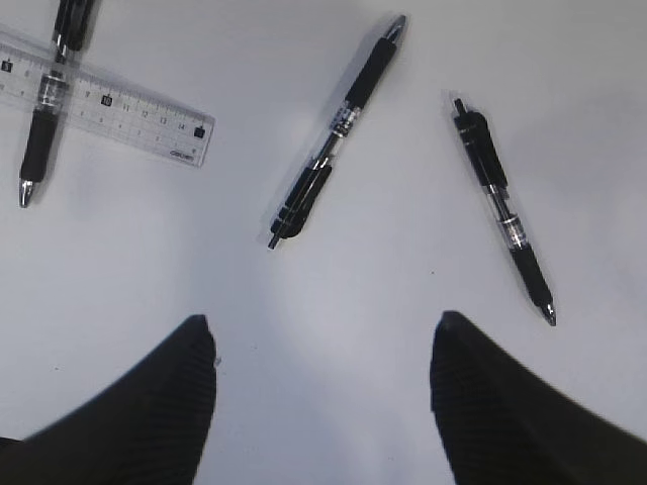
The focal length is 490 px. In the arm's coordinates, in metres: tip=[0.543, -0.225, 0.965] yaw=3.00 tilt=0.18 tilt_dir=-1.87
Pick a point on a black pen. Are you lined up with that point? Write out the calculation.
Black pen: pixel (470, 121)
Going straight down, the gripper lands at: (306, 197)
Error right in the image ~ 0.092 m
Error up in the image ~ 0.041 m
Image right, in the arm's axes = (cos(yaw), sin(yaw)) = (cos(3.00), sin(3.00)) = (-0.990, 0.141)
Image up, in the arm's axes = (-sin(yaw), cos(yaw)) = (-0.141, -0.990)
Move = error right * image right + error up * image up = 0.092 * (-0.990, 0.141) + 0.041 * (-0.141, -0.990) = (-0.097, -0.028) m
Goal = tip + move = (0.543, -0.225) + (-0.097, -0.028) = (0.446, -0.253) m
Distance to move = sqrt((-0.097)**2 + (-0.028)**2) = 0.101 m
Lined up (within 0.02 m)? 0.101 >= 0.02, so no
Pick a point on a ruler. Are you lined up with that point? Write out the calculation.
Ruler: pixel (117, 110)
Going straight down, the gripper lands at: (306, 197)
Error right in the image ~ -0.102 m
Error up in the image ~ 0.046 m
Image right, in the arm's axes = (cos(yaw), sin(yaw)) = (cos(3.00), sin(3.00)) = (-0.990, 0.141)
Image up, in the arm's axes = (-sin(yaw), cos(yaw)) = (-0.141, -0.990)
Move = error right * image right + error up * image up = -0.102 * (-0.990, 0.141) + 0.046 * (-0.141, -0.990) = (0.094, -0.060) m
Goal = tip + move = (0.543, -0.225) + (0.094, -0.060) = (0.637, -0.285) m
Distance to move = sqrt(0.094**2 + (-0.060)**2) = 0.112 m
Lined up (within 0.02 m)? 0.112 >= 0.02, so no
